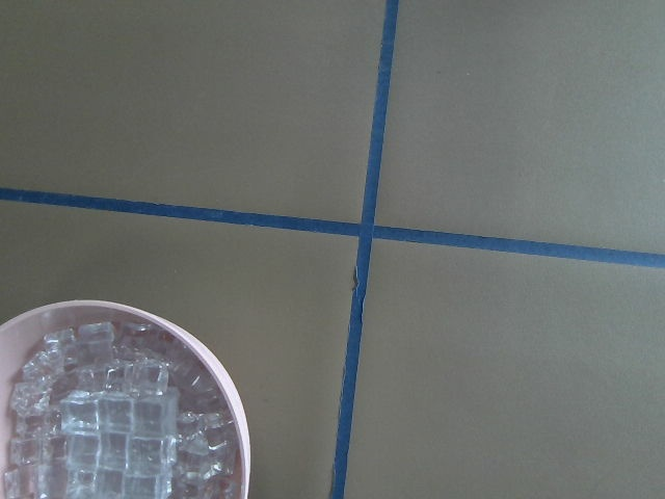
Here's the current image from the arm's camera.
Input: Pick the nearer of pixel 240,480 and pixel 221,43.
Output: Pixel 240,480.
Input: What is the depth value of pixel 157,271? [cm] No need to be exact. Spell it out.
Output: Thirty-nine centimetres.
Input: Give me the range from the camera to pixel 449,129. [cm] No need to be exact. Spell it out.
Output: Thirty-eight centimetres.
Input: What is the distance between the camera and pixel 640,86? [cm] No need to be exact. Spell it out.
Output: Thirty-seven centimetres.
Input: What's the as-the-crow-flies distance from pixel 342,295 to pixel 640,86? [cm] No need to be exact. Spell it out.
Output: Twenty-eight centimetres.
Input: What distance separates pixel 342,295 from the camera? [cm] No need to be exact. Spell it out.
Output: Thirty-eight centimetres.
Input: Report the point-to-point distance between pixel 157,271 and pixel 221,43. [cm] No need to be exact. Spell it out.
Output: Twenty centimetres.
